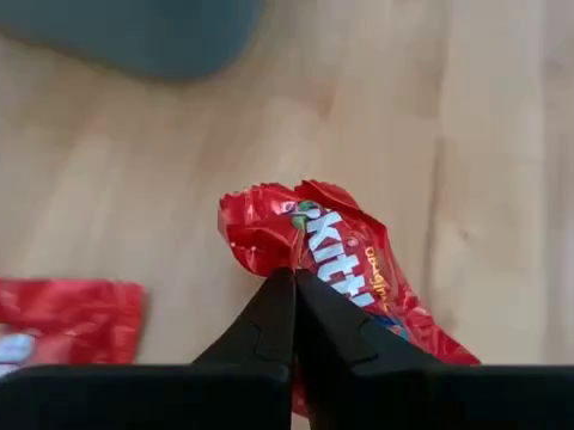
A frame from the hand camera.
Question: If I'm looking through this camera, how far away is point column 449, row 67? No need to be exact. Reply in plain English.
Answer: Looks like 18 cm.

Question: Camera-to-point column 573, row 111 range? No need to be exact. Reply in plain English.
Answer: 18 cm from the camera.

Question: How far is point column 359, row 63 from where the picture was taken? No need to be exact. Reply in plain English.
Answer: 18 cm from the camera.

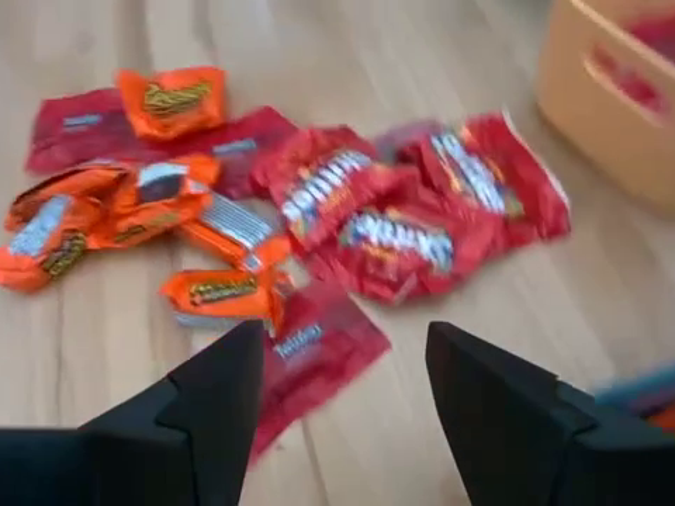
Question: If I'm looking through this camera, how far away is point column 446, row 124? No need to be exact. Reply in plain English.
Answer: Looks like 28 cm.

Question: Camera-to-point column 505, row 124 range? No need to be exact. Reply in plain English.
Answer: 27 cm from the camera.

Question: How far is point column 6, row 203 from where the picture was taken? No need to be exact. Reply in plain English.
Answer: 28 cm from the camera.

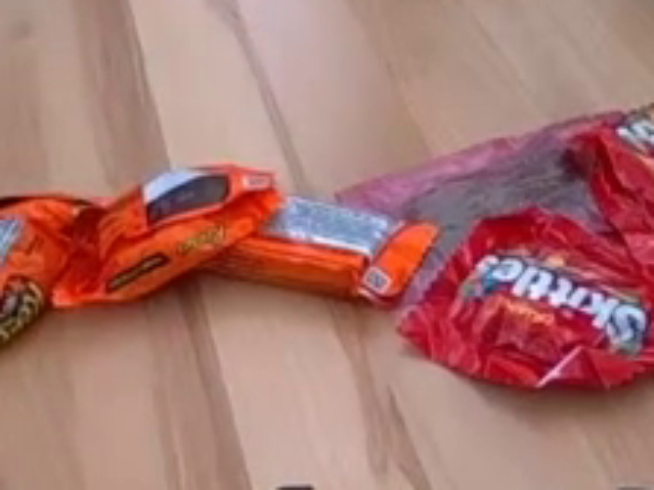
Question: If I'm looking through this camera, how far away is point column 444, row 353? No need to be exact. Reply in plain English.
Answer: Looks like 29 cm.

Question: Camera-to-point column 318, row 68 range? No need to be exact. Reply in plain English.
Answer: 41 cm from the camera.

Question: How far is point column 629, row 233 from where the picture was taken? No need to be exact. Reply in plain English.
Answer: 30 cm from the camera.

